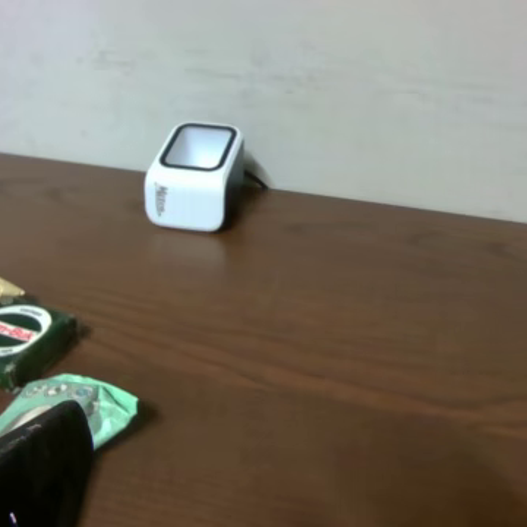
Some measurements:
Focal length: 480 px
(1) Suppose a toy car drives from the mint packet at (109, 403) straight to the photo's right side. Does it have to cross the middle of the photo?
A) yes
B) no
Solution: A
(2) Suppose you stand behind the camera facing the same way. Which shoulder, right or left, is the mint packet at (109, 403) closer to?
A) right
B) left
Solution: B
